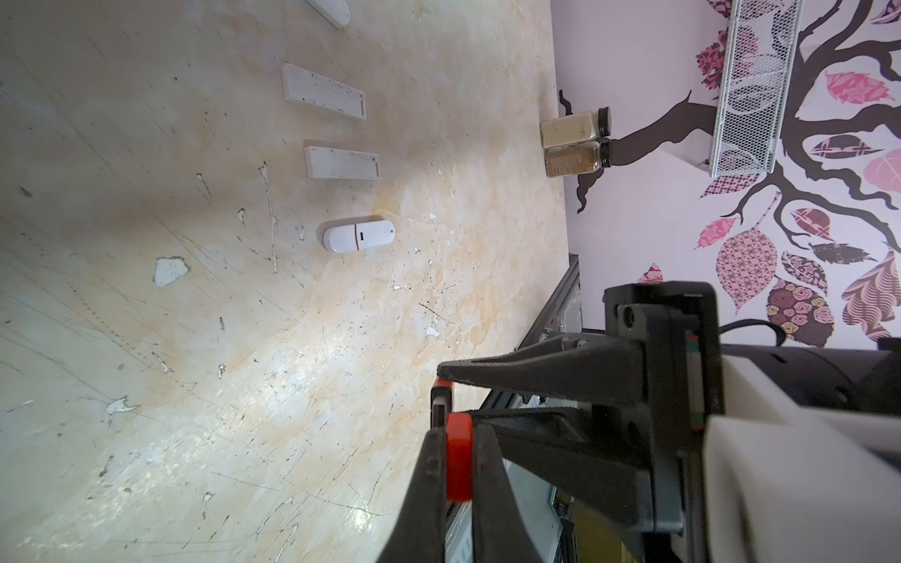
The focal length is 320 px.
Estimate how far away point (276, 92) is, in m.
0.181
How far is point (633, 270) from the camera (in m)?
0.746
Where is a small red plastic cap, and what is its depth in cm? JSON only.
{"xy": [458, 429], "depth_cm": 9.0}
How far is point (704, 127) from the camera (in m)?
0.585
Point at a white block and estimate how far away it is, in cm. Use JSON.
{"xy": [311, 88], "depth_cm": 19.1}
